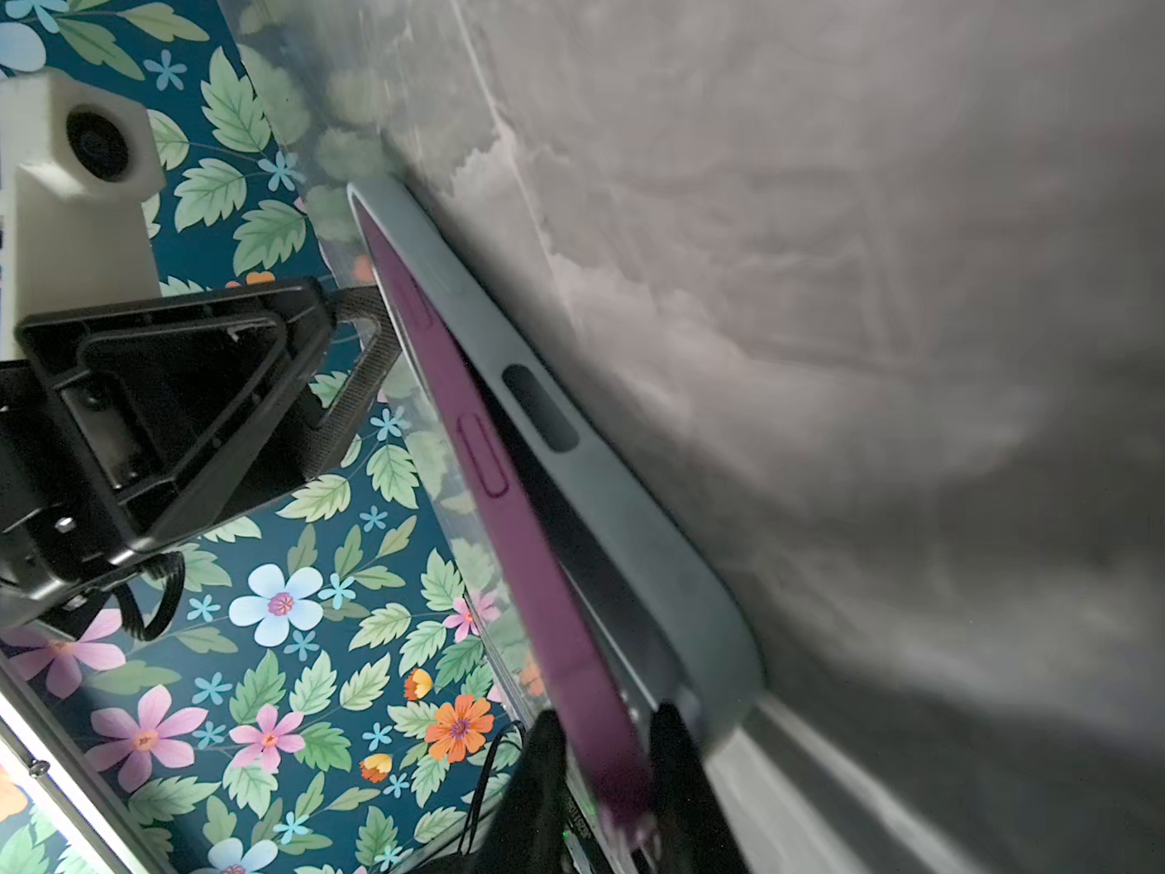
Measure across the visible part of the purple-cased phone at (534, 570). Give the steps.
Actual span ~ 9.8 cm
Edge pixels: (413, 277), (639, 824)
Span in the image = sqrt((639 - 413)**2 + (824 - 277)**2) = 592 px
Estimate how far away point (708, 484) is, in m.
0.07
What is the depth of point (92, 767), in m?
0.55
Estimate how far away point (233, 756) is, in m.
0.61
